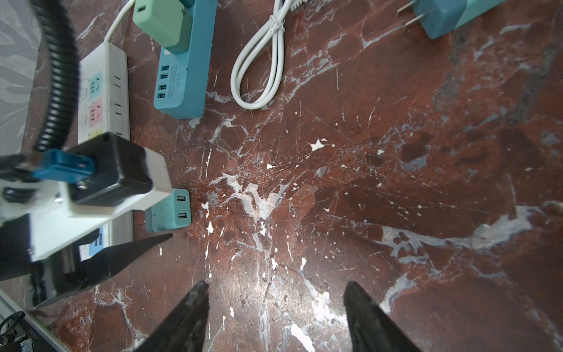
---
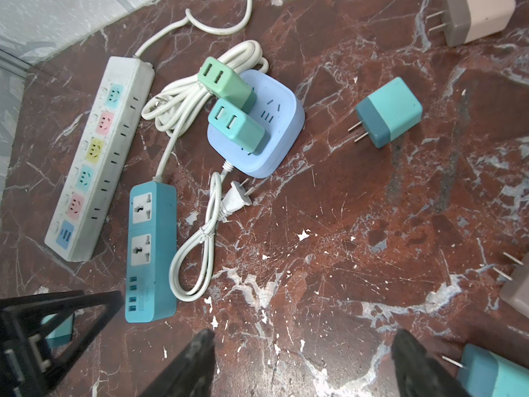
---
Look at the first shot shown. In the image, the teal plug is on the right.
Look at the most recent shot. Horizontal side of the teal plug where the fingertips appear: left
